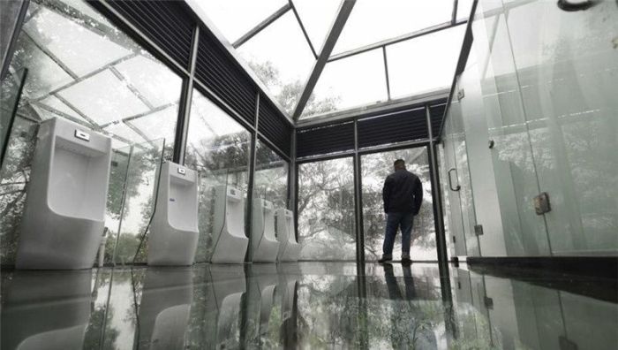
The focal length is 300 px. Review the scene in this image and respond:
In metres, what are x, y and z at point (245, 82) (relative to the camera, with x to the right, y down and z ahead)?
(-1.16, -1.69, 5.48)

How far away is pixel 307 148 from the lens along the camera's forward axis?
7016 millimetres

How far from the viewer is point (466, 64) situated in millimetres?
3486

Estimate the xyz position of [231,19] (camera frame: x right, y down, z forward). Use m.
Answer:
(-1.23, -2.46, 4.75)

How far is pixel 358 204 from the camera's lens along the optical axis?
618cm

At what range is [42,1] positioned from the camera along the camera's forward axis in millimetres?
2494

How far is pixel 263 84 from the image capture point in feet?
19.3

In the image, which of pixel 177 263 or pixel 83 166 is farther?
pixel 177 263

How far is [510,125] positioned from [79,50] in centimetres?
369

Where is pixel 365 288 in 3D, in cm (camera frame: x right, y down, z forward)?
(19, 38, 101)

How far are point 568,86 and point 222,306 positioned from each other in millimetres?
1682

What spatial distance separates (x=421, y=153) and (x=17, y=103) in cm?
591

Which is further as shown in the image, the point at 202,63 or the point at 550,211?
the point at 202,63

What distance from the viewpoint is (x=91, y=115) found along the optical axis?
276cm

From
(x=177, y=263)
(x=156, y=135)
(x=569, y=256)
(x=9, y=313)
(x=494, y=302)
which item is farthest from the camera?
(x=156, y=135)

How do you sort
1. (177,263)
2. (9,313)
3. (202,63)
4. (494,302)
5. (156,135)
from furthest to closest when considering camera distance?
(202,63) > (156,135) > (177,263) > (494,302) > (9,313)

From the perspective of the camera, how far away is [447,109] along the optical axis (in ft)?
14.9

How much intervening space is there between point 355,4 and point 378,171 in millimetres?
3216

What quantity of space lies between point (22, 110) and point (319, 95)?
18.1ft

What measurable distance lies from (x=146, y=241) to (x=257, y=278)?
6.08ft

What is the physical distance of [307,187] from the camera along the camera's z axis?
22.1 ft

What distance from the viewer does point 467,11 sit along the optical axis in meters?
5.27

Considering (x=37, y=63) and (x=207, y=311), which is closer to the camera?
(x=207, y=311)
